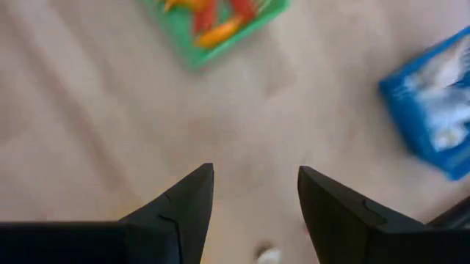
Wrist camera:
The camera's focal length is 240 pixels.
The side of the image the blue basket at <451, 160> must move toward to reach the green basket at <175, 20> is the left.
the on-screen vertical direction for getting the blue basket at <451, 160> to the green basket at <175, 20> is up
